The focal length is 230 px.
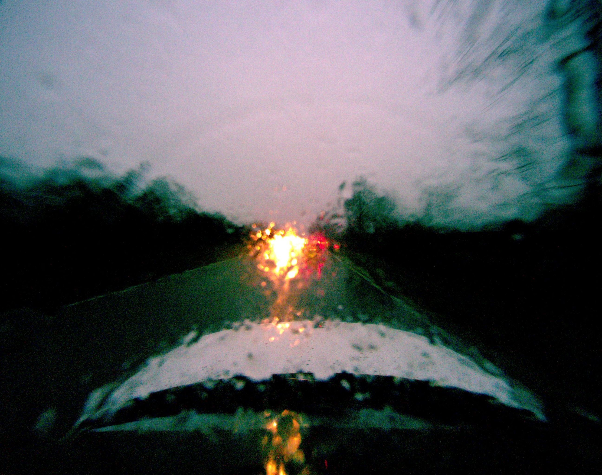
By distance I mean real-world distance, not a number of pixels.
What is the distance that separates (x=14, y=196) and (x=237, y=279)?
8.48 meters

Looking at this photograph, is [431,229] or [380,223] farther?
[380,223]

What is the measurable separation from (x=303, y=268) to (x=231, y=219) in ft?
62.0

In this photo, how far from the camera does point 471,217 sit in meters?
9.02

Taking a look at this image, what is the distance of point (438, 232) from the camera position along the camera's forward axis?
1044 cm

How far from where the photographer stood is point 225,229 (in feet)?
97.6

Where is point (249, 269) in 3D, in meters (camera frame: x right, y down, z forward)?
(-2.68, 1.59, 10.81)

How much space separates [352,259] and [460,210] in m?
6.68

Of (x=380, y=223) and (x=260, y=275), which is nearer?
(x=260, y=275)

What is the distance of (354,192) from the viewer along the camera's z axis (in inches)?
1025

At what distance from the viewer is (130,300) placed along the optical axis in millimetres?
5678

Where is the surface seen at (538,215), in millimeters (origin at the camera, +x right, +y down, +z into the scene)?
(5970, -520, 5775)

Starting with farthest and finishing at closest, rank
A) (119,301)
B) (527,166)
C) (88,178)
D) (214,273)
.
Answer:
(88,178) > (214,273) > (527,166) > (119,301)

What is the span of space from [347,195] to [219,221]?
1624 cm

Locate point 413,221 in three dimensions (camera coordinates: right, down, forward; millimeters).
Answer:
(6029, -818, 12537)

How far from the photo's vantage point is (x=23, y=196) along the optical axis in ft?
29.2

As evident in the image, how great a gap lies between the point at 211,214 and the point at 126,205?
12.5 meters

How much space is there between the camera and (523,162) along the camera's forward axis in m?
6.91

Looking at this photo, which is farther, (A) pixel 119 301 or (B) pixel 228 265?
(B) pixel 228 265

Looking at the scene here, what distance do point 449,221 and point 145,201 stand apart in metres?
18.4

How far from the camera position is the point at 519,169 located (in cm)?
678

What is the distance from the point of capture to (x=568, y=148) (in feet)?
14.9

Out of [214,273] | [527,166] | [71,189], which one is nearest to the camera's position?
[527,166]
